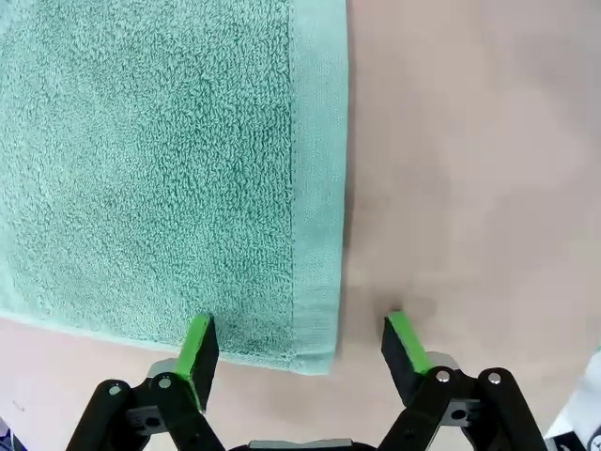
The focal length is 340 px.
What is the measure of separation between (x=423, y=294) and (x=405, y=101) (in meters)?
0.079

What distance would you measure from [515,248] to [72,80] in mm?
205

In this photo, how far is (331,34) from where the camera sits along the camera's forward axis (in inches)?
4.08

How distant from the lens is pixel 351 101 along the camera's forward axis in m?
0.112

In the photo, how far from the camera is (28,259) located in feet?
0.505

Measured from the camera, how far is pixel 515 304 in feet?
0.445

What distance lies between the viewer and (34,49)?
109 mm

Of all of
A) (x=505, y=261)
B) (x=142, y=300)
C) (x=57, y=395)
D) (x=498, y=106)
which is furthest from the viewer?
(x=57, y=395)

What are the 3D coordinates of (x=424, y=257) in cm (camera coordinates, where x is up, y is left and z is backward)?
(-1.0, -5.1, -13.1)

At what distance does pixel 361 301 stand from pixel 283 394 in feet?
0.233

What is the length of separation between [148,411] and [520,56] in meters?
0.176

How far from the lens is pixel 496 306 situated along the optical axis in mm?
136

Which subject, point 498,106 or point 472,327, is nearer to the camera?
point 498,106

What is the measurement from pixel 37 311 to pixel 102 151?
0.418ft

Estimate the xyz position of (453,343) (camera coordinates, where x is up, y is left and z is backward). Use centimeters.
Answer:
(-5.3, -7.3, -14.6)

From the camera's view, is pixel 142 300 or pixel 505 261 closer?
pixel 505 261

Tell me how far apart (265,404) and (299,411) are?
1.9 cm

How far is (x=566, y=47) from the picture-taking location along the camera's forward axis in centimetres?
9.2

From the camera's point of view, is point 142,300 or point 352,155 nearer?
point 352,155

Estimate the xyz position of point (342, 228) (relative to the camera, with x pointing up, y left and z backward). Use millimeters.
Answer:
(1, -16, -130)

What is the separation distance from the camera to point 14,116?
0.122m

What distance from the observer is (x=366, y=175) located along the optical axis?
0.121 metres

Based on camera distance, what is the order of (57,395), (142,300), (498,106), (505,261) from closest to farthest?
(498,106) → (505,261) → (142,300) → (57,395)
